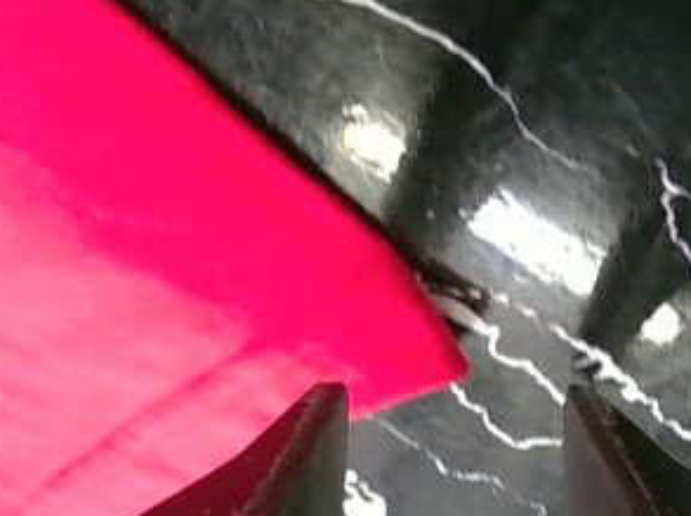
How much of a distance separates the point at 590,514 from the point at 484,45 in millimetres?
63

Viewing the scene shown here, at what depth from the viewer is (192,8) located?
126 millimetres

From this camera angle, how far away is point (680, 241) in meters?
0.125

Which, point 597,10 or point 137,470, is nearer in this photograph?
point 597,10

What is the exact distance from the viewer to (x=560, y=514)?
175 mm

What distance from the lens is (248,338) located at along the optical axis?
0.167m

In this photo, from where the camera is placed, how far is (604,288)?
0.135 metres

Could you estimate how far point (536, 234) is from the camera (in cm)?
13.2

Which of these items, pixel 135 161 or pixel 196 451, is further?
pixel 196 451

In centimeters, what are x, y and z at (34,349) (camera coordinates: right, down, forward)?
(-6.0, 1.8, 18.9)

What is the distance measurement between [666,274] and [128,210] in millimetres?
85

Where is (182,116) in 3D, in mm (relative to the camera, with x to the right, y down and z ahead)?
(-23, -20, 138)

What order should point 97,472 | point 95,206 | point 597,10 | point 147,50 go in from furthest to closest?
point 97,472, point 95,206, point 147,50, point 597,10

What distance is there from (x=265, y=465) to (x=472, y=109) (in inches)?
2.07

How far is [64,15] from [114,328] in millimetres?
65

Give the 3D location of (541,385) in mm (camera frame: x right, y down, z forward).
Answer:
(33, 21, 153)

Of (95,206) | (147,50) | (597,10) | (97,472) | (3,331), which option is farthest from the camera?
(97,472)

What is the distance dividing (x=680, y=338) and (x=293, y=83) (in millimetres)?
69

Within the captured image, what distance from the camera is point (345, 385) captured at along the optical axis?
151 millimetres

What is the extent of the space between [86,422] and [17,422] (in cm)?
1.8

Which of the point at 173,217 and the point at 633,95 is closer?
the point at 633,95

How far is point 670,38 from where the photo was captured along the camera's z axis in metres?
0.106

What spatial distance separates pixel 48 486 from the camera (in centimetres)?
22.0
